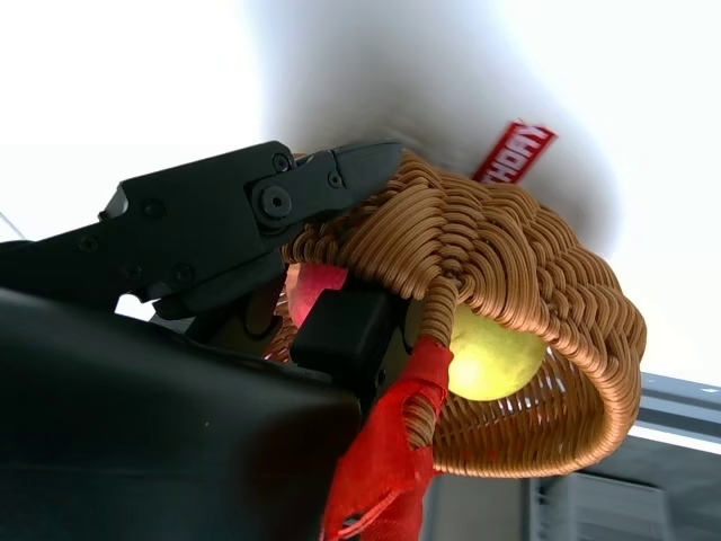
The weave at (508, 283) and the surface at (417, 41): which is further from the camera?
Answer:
The farther one is the surface at (417, 41).
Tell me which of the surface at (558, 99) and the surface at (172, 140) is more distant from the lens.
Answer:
That's the surface at (172, 140).
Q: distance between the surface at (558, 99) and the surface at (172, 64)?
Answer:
Close to 167 millimetres.
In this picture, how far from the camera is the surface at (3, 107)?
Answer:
It's about 244 millimetres away.
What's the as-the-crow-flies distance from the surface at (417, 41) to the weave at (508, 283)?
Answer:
I get 103 millimetres.
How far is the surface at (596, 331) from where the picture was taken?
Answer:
Looks like 139 millimetres.
